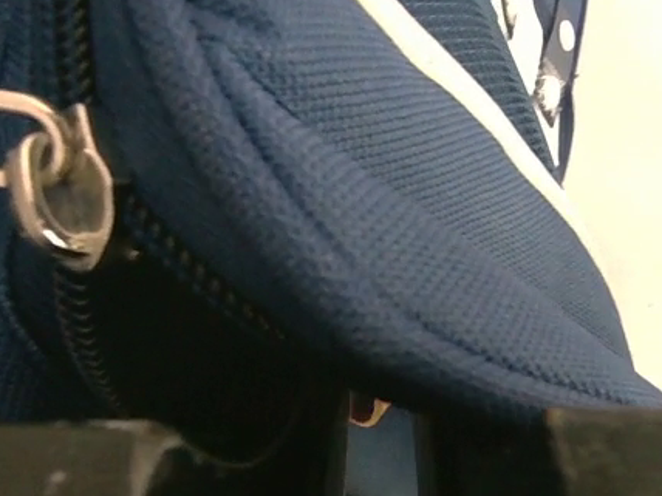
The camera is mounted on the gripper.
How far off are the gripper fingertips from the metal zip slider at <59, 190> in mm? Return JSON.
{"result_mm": 95}
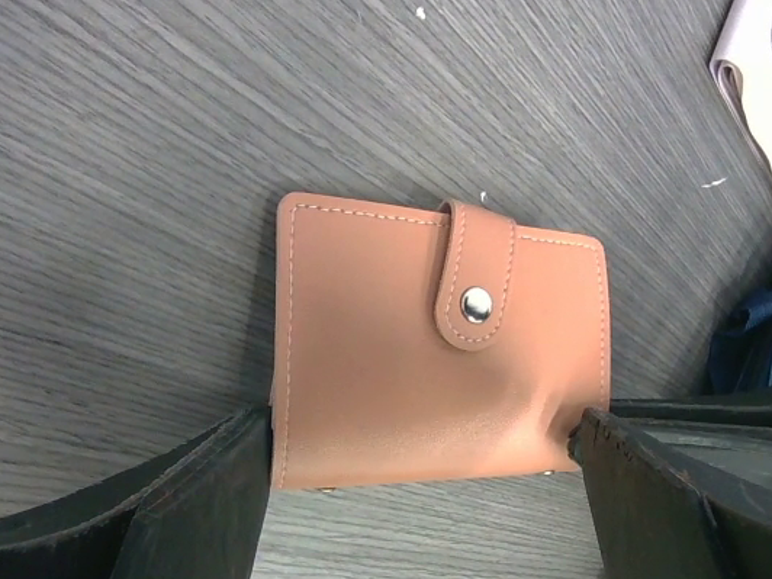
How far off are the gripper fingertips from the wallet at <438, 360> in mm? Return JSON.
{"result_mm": 16}
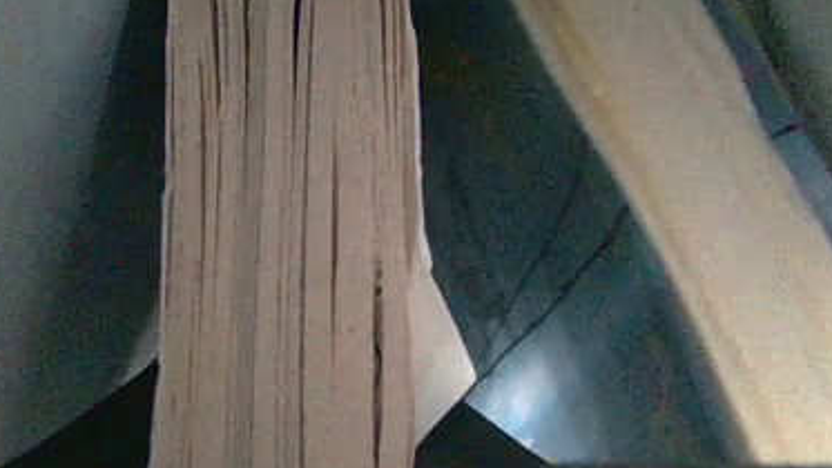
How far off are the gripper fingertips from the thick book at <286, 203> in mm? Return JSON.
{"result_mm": 67}
